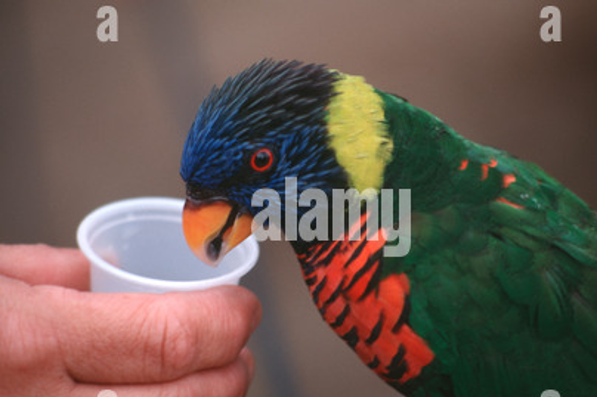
> Checking: how far is the white plastic cup from my camera right now? (in cm) Roughly is fine. Format: JSON
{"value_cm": 34}
> What's the distance from my viewpoint to the point at (485,260)? (in cm) Roughly is fine. Format: JSON
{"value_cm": 31}
> Range to the point at (148,140)? (in cm) Roughly is fine. Format: JSON
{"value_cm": 31}
> What distance is the point at (510,126) from the camera at? (in cm) Roughly is fine. Format: JSON
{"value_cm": 32}
> Need depth of the point at (441,396) from the camera. (in cm) Roughly is fine. Format: JSON
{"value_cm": 32}
